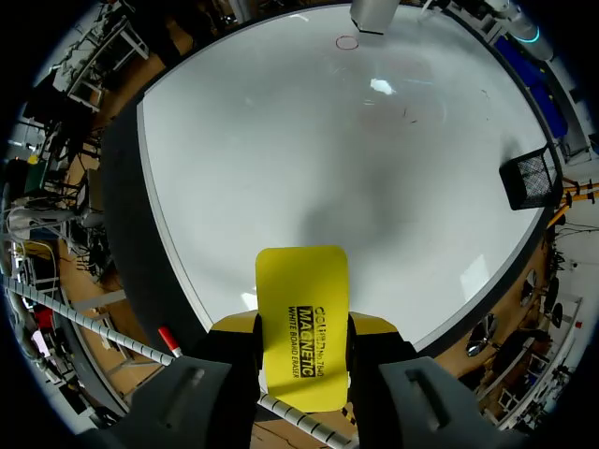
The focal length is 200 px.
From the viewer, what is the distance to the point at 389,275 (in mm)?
191

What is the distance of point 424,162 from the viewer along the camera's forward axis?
0.189 meters

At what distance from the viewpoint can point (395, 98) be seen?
191 mm

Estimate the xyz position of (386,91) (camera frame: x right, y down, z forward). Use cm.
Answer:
(10.5, -17.7, 19.2)

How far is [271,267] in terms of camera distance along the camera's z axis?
0.329 feet

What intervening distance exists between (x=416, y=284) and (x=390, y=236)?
65 millimetres

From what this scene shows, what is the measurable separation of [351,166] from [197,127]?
20.1 centimetres

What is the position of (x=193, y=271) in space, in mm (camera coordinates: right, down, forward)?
(-131, 50, 203)

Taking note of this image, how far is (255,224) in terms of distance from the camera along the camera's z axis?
0.199 m

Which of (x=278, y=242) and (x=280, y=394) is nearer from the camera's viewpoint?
(x=280, y=394)

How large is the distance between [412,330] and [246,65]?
0.418 meters

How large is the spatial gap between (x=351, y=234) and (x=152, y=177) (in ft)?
0.896

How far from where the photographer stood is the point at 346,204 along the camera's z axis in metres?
0.194

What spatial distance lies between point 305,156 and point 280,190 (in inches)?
1.75

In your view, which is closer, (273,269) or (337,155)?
(273,269)

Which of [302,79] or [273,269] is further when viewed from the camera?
[302,79]

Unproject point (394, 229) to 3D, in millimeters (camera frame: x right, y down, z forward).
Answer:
(94, 1, 191)

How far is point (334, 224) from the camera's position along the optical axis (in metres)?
0.195

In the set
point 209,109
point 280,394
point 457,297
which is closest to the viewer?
point 280,394

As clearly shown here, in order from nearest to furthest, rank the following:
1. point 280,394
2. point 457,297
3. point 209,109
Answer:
1. point 280,394
2. point 457,297
3. point 209,109

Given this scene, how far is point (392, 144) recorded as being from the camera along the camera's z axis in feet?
0.628

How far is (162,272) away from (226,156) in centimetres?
17.3

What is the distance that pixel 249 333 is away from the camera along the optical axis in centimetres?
7.6
